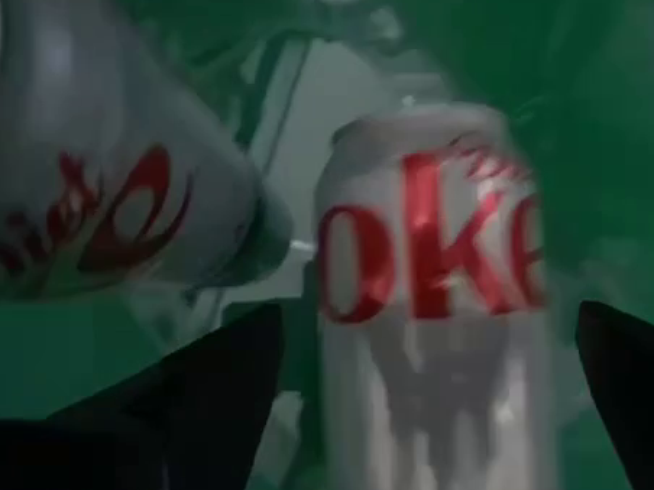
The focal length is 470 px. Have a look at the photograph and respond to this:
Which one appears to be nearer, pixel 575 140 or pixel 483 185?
pixel 483 185

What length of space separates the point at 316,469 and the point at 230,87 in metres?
0.15

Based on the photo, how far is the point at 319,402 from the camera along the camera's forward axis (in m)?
0.18

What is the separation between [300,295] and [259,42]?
10.4 centimetres

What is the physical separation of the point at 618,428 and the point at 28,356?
197mm

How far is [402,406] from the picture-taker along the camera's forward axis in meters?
0.11

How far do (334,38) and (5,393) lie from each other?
0.19 m

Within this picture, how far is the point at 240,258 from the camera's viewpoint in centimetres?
18.8

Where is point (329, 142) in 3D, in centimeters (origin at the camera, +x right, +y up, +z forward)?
(0.1, 4.1, 19.0)

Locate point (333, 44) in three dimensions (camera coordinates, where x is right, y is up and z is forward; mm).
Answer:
(3, 83, 193)

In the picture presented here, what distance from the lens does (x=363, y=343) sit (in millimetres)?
112

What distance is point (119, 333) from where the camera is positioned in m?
0.19

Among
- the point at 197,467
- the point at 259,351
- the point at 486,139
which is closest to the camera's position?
the point at 197,467

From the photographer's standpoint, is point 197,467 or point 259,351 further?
point 259,351

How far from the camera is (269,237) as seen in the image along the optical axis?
18.8 cm

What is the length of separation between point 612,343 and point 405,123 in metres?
0.07

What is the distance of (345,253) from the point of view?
4.56 inches

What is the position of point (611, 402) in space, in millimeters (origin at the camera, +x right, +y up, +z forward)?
(55, -31, 86)

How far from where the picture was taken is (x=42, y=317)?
0.19 metres

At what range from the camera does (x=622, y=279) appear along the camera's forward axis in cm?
18.1

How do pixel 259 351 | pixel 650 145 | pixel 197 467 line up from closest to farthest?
pixel 197 467 < pixel 259 351 < pixel 650 145

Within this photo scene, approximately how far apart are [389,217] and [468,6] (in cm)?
13.1

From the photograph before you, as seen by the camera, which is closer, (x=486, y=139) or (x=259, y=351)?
(x=259, y=351)
